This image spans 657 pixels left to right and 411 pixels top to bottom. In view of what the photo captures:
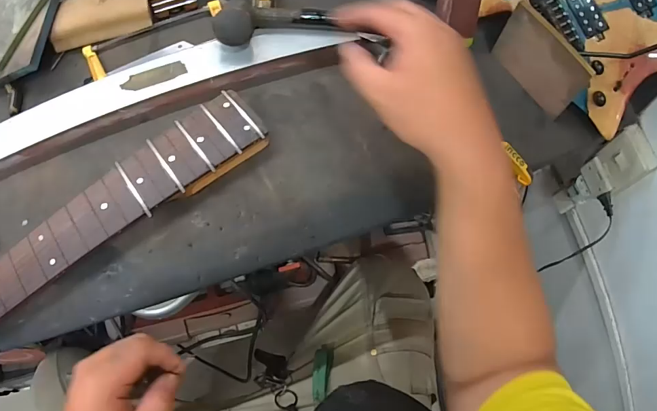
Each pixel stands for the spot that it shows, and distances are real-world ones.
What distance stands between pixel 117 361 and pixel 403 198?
11.95 inches

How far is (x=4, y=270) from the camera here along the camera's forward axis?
0.304 m

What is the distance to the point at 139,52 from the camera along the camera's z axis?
446 mm

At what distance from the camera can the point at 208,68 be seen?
40.9 cm

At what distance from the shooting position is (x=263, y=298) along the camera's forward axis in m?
0.685

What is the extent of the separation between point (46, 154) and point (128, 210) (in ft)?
0.455

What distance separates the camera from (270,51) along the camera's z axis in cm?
42.6

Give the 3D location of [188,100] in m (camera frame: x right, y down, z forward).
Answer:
(-0.141, -0.110, 0.405)

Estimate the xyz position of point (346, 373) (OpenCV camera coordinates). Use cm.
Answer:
(3.1, 22.3, 52.9)

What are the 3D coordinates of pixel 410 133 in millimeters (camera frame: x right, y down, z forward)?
(58, -50, 284)

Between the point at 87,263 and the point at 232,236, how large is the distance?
0.143 metres

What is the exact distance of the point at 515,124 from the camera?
1.569 ft

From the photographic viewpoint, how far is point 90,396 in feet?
0.780

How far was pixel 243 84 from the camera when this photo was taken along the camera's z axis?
0.420 m

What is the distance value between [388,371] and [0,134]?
555 millimetres

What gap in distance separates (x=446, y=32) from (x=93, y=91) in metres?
0.349

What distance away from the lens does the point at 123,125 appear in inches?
15.60
